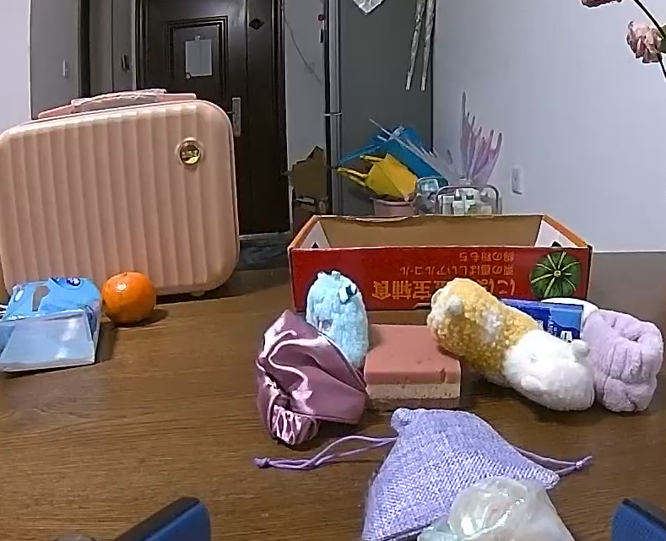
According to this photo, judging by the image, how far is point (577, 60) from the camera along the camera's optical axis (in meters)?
1.676

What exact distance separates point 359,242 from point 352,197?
8.152 ft

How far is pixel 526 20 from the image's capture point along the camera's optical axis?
2.013 metres

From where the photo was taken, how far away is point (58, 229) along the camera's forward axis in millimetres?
722

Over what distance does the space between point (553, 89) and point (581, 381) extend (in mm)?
1671

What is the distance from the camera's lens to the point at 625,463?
360mm

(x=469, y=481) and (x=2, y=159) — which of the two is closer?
(x=469, y=481)

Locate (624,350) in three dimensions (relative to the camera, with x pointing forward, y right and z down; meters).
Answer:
(0.417, 0.208, 0.055)

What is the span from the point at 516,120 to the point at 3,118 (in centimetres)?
228.1

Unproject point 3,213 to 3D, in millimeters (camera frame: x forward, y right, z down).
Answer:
(705, -408, -81)

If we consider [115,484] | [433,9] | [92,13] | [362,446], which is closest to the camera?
[115,484]

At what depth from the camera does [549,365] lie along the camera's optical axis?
41.5 centimetres

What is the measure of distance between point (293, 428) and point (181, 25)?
4.987 m

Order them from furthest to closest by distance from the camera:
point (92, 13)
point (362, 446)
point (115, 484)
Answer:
point (92, 13) → point (362, 446) → point (115, 484)

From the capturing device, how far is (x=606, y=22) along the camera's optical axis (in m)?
1.482

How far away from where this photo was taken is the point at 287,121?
5.062 meters

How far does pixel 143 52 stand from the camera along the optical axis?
4773mm

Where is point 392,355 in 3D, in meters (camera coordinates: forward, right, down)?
(0.476, 0.045, 0.065)

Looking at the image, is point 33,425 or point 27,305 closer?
point 33,425

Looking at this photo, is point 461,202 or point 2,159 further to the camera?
point 461,202

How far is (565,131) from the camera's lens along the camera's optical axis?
5.874 feet

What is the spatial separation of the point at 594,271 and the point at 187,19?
469.1 cm

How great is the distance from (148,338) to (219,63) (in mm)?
4645
